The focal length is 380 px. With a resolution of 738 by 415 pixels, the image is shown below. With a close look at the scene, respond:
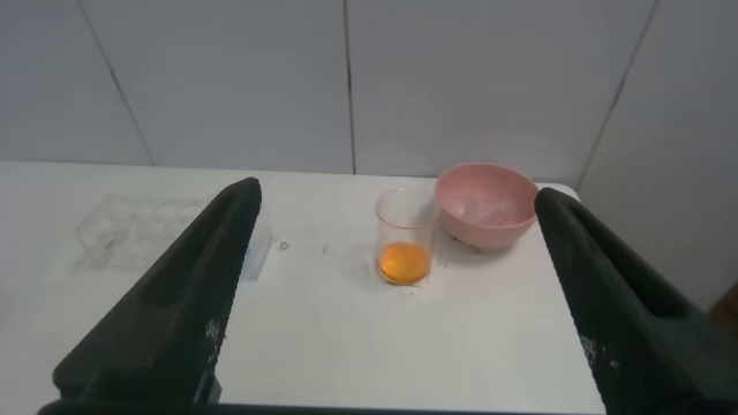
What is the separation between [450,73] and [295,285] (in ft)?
1.24

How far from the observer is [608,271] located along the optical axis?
0.08m

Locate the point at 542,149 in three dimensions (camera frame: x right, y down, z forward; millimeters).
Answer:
(294, -104, 622)

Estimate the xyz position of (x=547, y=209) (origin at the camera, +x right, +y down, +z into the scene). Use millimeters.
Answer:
(54, -1, 111)

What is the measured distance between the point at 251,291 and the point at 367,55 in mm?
372

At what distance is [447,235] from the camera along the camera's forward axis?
564 mm

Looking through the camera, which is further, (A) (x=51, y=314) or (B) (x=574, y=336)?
(A) (x=51, y=314)

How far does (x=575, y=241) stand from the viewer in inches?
3.72

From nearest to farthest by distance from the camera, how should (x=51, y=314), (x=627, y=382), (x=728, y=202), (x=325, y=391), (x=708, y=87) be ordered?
(x=627, y=382) → (x=325, y=391) → (x=51, y=314) → (x=708, y=87) → (x=728, y=202)

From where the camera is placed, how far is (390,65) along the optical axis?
55.5cm

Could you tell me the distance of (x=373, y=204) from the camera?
2.053ft

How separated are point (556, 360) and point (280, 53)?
1.798ft

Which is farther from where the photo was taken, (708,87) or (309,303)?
(708,87)

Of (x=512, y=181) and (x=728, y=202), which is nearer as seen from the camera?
(x=512, y=181)

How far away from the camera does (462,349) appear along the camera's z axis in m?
0.42

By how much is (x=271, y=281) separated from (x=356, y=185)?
0.24 meters

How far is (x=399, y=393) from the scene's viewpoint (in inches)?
15.37

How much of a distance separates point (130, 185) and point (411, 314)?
0.57 meters

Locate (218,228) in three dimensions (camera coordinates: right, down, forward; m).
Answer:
(-0.037, 0.004, 0.093)

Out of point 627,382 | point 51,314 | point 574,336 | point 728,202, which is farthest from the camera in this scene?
point 728,202

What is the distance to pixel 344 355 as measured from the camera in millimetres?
425

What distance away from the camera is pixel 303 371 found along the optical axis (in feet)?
1.35

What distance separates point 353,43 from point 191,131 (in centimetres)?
33.9
